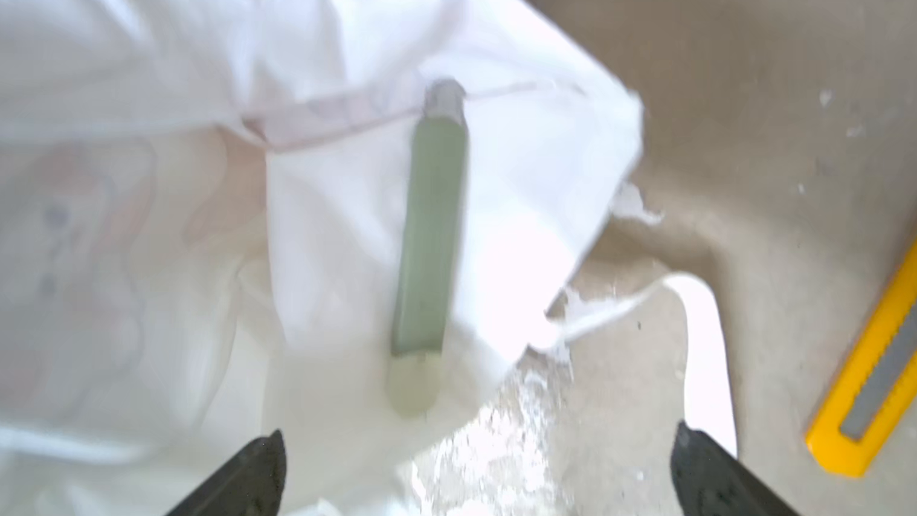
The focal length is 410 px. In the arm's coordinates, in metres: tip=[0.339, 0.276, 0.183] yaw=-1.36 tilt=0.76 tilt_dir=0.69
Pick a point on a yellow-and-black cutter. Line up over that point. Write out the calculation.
Yellow-and-black cutter: at (887, 371)
Spot straight below the gripper: (591, 371)
Offset right in the image: about 0.135 m
Offset up in the image: about 0.009 m
Image right, in the arm's axes = (cos(yaw), sin(yaw)) = (cos(-1.36), sin(-1.36)) = (0.209, -0.978)
Image up, in the arm's axes = (-sin(yaw), cos(yaw)) = (0.978, 0.209)
Move = offset right * image right + offset up * image up = 0.135 * (0.209, -0.978) + 0.009 * (0.978, 0.209) = (0.037, -0.130) m
Target = tip + move = (0.339, 0.276) + (0.037, -0.130) = (0.376, 0.146) m
Distance to move = sqrt(0.037^2 + (-0.130)^2) = 0.135 m
Lined up before moving (within 0.02 m)? 0.135 >= 0.02, so no
